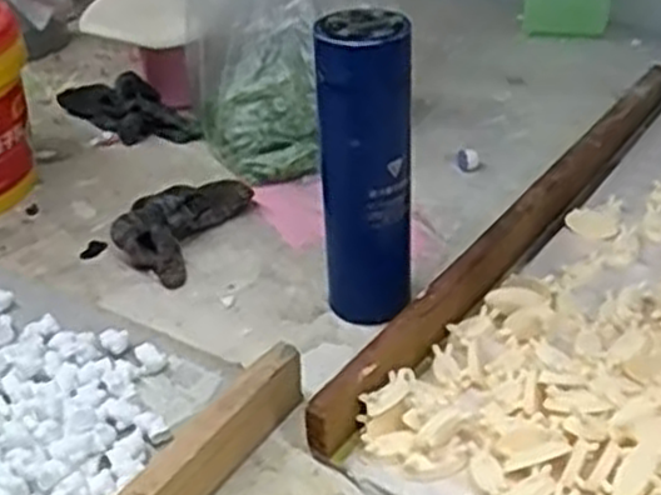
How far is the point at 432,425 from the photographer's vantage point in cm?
55.8

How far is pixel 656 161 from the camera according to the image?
2.811ft

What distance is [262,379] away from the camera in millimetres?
585

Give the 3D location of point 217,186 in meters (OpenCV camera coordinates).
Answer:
(-0.102, -0.055, 0.832)

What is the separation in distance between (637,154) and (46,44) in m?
0.74

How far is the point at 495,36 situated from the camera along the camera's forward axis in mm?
1158

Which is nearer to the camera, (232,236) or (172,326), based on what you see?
(172,326)

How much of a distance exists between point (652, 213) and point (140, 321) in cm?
43.1

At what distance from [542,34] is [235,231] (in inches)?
21.21

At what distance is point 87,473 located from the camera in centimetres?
55.6

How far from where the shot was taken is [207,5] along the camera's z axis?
90.4 centimetres

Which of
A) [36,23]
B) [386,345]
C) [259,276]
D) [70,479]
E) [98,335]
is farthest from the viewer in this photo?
[36,23]

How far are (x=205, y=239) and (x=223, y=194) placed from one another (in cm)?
4.9

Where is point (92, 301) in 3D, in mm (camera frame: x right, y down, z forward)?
(-189, 43, 729)

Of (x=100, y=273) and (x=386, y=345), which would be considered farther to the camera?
(x=100, y=273)

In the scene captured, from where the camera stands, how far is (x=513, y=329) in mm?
650

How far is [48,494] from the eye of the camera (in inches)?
21.13

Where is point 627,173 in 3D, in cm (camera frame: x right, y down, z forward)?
(27.3, -6.8, 84.7)

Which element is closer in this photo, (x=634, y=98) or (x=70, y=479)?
(x=70, y=479)

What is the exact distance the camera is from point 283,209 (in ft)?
2.79

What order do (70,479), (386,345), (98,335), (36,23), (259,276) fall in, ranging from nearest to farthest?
(70,479) → (386,345) → (98,335) → (259,276) → (36,23)

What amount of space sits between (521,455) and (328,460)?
11.9 cm

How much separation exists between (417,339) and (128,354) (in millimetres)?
206
